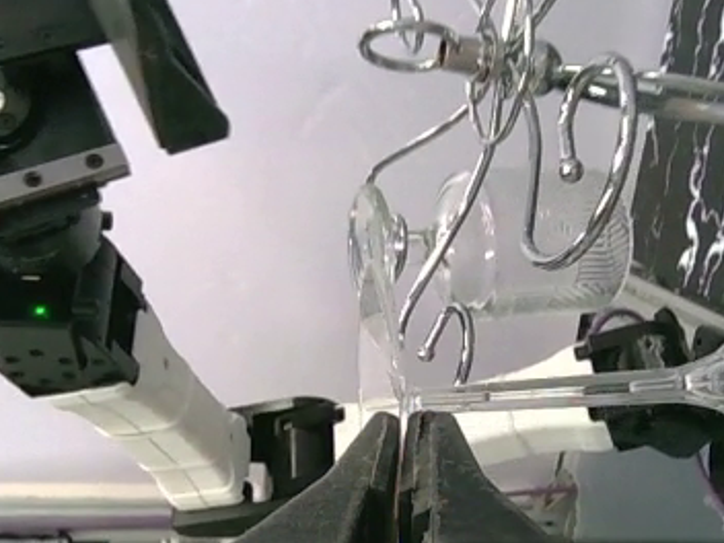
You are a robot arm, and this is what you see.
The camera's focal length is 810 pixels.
the spot at pixel column 241, row 437 observed depth: 0.57 metres
the spot at pixel column 393, row 435 observed depth: 0.13 metres
depth of the spot at pixel column 221, row 352: 0.81 metres
the spot at pixel column 548, row 476 depth: 0.90 metres
